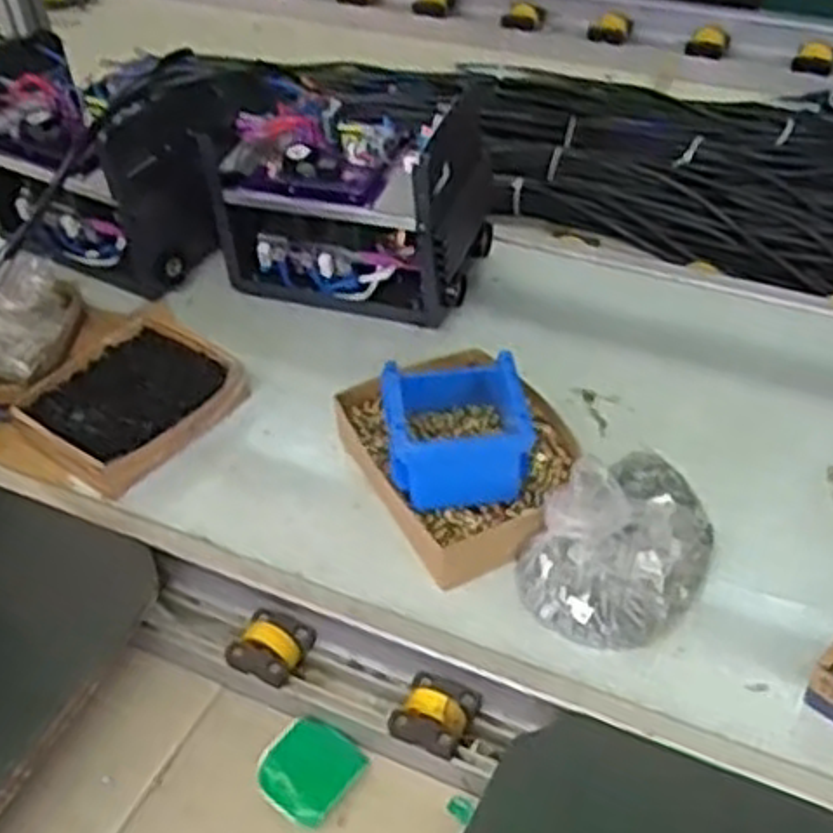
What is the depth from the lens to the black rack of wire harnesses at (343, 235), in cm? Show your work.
Edges: (211, 206), (490, 206)
Physical size across the line of sight: about 28.1 cm
Size in the image = 490 - 211 = 279 px
Focal length: about 1090 px
Distance from the camera = focal length * physical size / size in the image = 1090 * 28.1 / 279 = 109.8 cm
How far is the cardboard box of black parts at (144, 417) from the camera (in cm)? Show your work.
Edges: (51, 460), (210, 341)
Physical size across the line of sight: about 18.3 cm
Size in the image = sqrt((210 - 51)^2 + (460 - 341)^2) = 199 px
Distance from the camera = focal length * physical size / size in the image = 1090 * 18.3 / 199 = 100.2 cm
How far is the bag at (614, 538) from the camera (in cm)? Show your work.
Edges: (516, 560), (711, 560)
Physical size across the line of sight: about 14.8 cm
Size in the image = 711 - 516 = 195 px
Distance from the camera = focal length * physical size / size in the image = 1090 * 14.8 / 195 = 82.7 cm
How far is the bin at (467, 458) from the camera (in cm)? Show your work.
Edges: (459, 366), (459, 508)
Physical size across the line of sight: about 11.5 cm
Size in the image = 508 - 366 = 142 px
Distance from the camera = focal length * physical size / size in the image = 1090 * 11.5 / 142 = 88.3 cm
